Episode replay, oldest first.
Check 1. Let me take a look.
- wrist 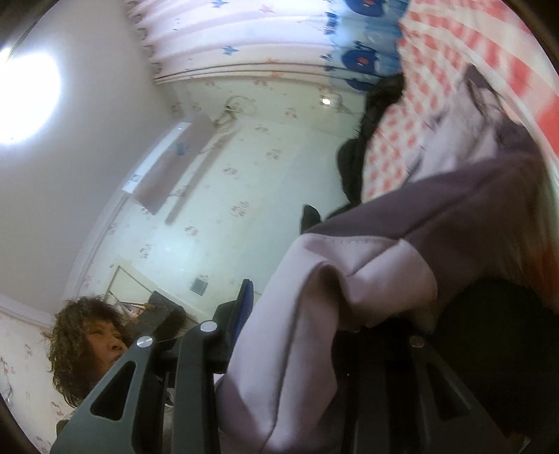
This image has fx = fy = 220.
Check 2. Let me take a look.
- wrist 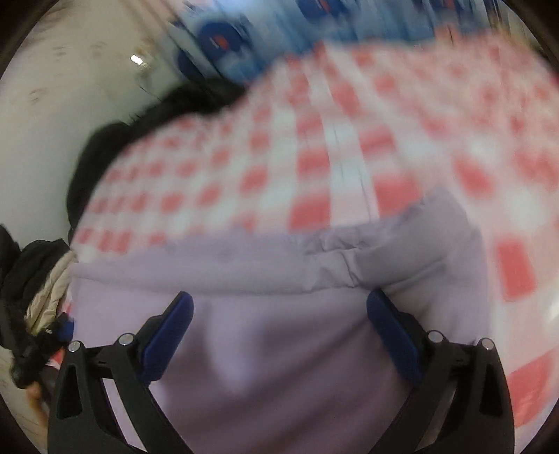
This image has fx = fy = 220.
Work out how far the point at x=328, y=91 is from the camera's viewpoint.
42 cm
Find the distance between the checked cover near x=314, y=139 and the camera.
37 cm
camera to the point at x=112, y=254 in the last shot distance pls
41 cm
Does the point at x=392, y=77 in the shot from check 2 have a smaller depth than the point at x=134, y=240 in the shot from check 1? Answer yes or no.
yes
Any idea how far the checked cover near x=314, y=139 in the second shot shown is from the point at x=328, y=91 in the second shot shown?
17 cm
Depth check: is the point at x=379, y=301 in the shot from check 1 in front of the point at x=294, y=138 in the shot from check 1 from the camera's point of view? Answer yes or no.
yes
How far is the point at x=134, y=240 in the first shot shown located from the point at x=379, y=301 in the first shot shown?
170 cm
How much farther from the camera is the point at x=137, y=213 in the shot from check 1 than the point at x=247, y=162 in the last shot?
102 cm
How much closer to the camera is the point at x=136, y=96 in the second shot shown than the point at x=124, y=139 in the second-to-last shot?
69 cm
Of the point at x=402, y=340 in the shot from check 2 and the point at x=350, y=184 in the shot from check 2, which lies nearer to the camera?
the point at x=402, y=340 in the shot from check 2
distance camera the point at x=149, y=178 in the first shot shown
125 cm
